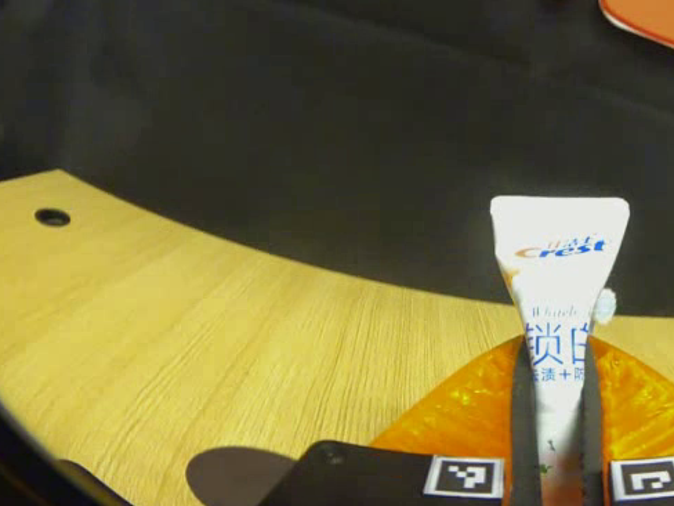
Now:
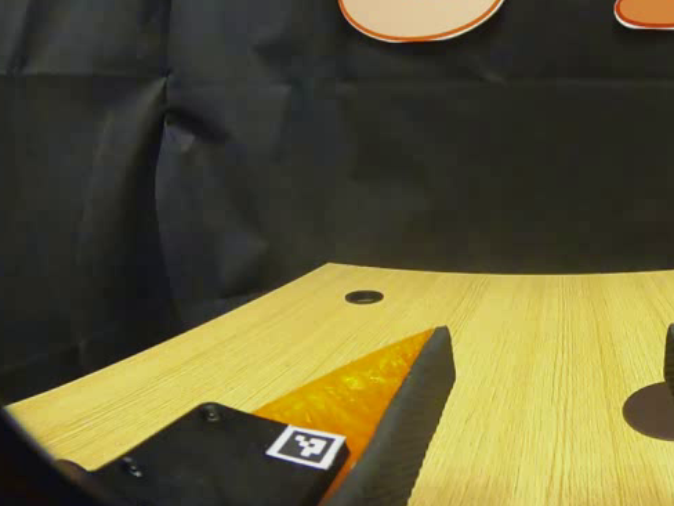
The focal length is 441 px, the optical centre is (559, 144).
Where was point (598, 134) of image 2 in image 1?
[326, 92]
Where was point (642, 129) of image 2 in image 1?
[384, 98]
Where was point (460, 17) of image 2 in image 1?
out of view
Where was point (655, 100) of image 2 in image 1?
[412, 64]
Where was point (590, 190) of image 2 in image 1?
[301, 161]
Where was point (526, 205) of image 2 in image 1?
[228, 161]
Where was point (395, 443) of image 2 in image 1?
on the gripper
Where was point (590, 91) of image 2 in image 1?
[334, 33]
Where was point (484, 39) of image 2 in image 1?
out of view
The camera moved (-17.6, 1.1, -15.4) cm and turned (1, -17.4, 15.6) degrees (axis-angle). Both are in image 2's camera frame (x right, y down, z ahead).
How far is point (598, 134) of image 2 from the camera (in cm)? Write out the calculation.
Match in image 1: (326, 92)
Lens distortion: too large to triangulate
Depth ~ 63.8 cm
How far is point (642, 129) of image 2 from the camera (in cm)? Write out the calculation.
Match in image 1: (384, 98)
Lens distortion: too large to triangulate
Depth ~ 63.7 cm
